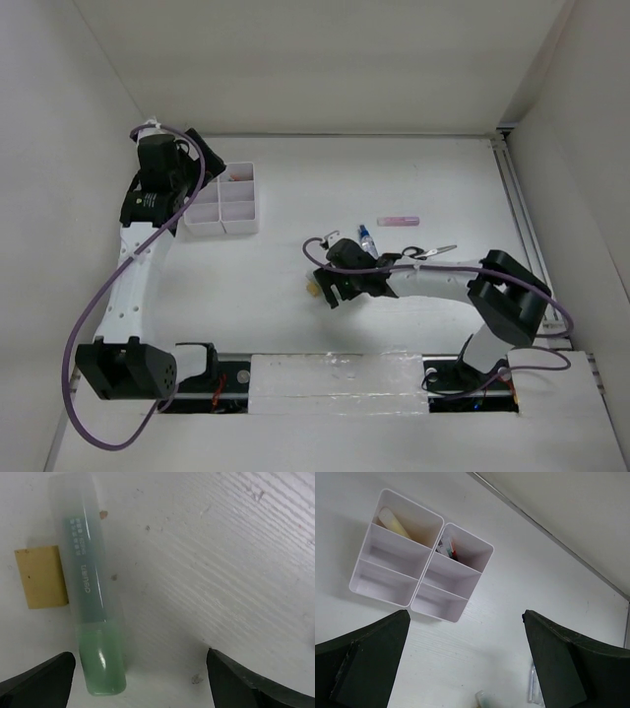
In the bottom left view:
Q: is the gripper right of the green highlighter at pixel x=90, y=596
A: Yep
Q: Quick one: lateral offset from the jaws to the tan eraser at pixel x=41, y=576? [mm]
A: Left 51 millimetres
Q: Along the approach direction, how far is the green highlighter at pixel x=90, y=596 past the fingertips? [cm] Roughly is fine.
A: ~2 centimetres
